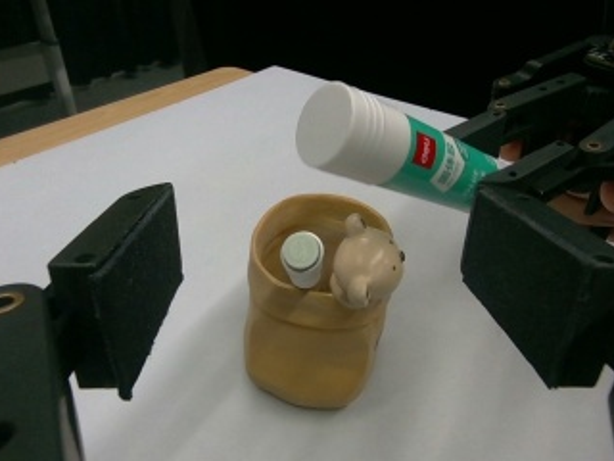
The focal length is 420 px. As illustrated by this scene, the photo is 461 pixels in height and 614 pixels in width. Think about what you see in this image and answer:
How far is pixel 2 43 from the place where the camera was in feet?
5.683

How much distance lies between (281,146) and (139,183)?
146 mm

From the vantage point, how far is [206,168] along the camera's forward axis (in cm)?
38.6

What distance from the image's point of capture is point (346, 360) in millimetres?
188

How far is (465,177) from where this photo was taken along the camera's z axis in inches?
6.03

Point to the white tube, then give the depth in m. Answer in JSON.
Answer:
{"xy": [302, 258], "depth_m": 0.117}

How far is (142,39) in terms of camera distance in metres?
2.280

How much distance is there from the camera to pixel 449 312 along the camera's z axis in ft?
0.889

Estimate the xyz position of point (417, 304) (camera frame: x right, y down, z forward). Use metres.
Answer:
(0.072, 0.048, 0.274)

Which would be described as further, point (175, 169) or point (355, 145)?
point (175, 169)

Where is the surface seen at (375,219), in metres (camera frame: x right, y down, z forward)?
(0.035, -0.005, 0.215)

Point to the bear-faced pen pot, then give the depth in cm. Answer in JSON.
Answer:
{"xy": [315, 317], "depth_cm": 17.2}

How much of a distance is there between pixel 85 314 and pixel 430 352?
213mm

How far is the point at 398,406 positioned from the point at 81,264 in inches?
7.48

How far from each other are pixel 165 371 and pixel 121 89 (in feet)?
7.557

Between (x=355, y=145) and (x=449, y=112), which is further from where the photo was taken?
(x=449, y=112)

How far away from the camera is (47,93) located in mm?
1964

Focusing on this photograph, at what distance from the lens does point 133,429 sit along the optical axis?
19.5 cm

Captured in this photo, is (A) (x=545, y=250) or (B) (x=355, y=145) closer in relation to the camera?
(A) (x=545, y=250)
